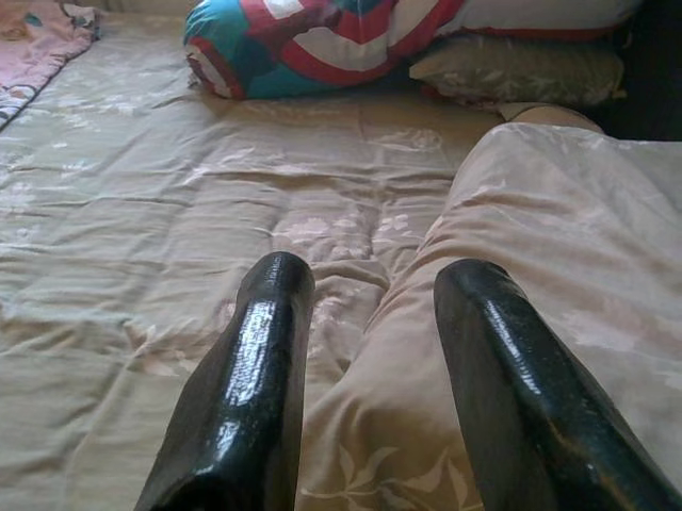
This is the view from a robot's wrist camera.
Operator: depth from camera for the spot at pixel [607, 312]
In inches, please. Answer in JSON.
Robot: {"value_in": 13.8}
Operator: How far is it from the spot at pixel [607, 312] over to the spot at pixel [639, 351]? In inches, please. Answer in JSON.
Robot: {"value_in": 1.6}
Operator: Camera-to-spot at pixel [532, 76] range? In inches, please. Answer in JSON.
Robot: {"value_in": 33.2}
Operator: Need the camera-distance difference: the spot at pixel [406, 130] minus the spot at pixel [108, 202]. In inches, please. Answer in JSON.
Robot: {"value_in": 7.9}
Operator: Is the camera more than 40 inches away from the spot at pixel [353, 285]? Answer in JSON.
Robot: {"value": false}
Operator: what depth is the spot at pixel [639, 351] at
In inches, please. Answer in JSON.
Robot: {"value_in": 12.5}
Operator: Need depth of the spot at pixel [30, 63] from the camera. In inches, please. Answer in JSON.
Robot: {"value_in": 37.1}
